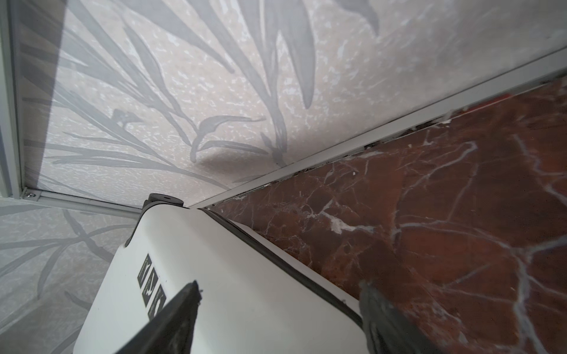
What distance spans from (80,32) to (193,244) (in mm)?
238

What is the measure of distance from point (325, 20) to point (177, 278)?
0.27 meters

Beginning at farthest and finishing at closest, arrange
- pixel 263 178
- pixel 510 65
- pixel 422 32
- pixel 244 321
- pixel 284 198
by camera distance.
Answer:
1. pixel 263 178
2. pixel 284 198
3. pixel 510 65
4. pixel 422 32
5. pixel 244 321

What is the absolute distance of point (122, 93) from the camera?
10.85 inches

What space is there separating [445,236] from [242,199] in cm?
38.1

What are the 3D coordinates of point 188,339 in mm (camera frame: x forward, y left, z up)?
(84, 37, -63)

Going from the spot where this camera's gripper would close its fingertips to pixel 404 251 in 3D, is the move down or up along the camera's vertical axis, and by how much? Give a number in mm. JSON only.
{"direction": "down", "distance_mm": 33}

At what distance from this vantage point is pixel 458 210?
0.723 feet

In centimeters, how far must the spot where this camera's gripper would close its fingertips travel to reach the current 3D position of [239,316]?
7.3

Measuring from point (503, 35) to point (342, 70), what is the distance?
0.16 m

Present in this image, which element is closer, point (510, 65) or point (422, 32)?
point (422, 32)

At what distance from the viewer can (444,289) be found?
21.1cm

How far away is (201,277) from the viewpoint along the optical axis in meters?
0.18

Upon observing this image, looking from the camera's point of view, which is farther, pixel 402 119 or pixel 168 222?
pixel 402 119

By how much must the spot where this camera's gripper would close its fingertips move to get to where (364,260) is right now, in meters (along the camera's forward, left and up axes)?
(0.175, -0.121, -0.053)

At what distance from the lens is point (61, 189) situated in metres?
0.56

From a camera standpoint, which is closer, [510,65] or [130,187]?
[510,65]

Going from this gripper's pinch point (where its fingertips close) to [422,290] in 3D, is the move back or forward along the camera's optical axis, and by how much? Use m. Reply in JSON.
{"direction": "forward", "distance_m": 0.128}

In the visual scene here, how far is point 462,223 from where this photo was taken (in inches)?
8.46

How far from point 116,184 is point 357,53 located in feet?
2.07

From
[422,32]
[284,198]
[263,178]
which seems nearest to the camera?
[422,32]

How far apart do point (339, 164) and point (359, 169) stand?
3.6cm

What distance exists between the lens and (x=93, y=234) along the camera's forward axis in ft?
2.10

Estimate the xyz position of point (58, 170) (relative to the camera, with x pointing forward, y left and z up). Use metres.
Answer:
(0.466, 0.507, 0.017)

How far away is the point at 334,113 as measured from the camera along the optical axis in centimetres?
30.9

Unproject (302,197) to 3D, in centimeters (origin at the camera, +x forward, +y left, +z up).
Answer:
(36.8, -4.9, -3.3)

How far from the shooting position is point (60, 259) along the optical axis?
576mm
